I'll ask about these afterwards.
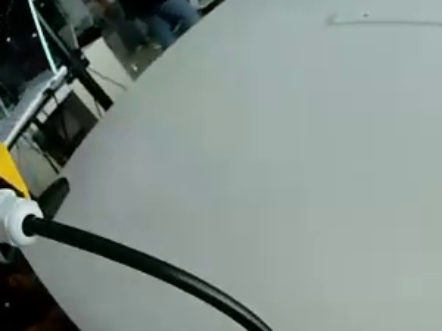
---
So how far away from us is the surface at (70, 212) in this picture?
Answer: Around 471 mm
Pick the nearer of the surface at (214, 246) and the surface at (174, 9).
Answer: The surface at (214, 246)
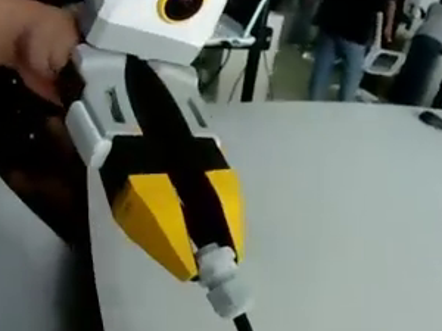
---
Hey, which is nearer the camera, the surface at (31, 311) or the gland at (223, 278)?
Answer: The gland at (223, 278)
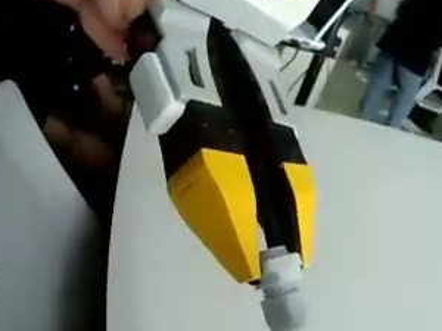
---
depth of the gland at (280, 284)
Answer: Around 101 mm
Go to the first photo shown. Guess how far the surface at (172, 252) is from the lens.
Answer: Around 302 mm
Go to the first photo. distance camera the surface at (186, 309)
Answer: Around 249 mm
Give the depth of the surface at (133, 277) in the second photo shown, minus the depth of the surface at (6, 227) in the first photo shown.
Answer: 230 mm
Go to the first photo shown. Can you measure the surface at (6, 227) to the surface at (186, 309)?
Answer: Around 192 mm
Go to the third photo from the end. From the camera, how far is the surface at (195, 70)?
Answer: Around 587 mm
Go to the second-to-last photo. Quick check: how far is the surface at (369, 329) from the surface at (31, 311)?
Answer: Around 374 mm
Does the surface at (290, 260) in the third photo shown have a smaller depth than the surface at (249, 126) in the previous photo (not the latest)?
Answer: Yep
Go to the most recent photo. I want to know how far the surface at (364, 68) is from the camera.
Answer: Around 3925 mm
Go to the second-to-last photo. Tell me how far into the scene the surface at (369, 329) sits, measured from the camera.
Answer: Around 287 mm
